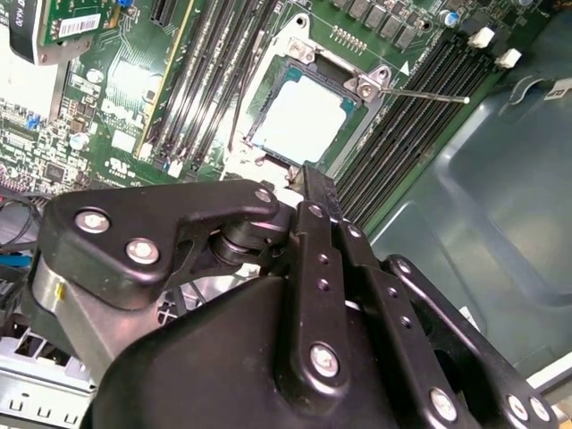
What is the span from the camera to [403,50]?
0.656 feet

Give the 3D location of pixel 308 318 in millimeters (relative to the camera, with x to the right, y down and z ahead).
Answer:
(5, 21, 70)

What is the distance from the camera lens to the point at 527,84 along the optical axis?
0.617 feet

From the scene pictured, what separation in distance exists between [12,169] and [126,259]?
0.780 ft

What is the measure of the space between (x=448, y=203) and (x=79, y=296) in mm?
200

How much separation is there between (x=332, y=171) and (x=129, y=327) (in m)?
0.192

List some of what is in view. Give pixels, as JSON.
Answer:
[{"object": "lever", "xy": [421, 94]}]

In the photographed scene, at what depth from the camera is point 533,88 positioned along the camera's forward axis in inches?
7.38

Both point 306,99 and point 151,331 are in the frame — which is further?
point 306,99

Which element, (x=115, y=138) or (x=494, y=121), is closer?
(x=494, y=121)

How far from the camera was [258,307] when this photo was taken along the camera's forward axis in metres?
0.077

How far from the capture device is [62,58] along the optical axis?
157 millimetres

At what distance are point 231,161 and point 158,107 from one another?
0.057m

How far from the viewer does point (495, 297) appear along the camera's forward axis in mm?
157

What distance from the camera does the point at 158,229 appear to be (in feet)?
0.256

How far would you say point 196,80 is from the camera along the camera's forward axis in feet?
0.675

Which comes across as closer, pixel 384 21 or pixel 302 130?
pixel 384 21

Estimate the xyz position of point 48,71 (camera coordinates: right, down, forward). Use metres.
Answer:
(-0.133, -0.080, 0.198)
